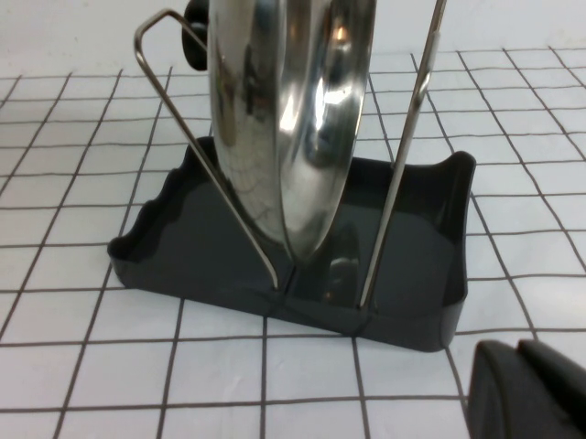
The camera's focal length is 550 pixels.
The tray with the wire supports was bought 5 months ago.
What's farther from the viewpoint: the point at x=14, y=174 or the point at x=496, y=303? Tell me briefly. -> The point at x=14, y=174, by depth.
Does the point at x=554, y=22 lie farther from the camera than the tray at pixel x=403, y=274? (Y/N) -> Y
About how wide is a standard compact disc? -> A standard compact disc is about 12 centimetres wide.
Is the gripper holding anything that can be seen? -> No, the gripper doesn't appear to be holding anything in view.
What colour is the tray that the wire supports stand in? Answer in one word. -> Black
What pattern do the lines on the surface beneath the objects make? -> The lines make a grid of squares, like tiles.
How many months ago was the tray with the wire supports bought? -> It was bought 5 months ago.
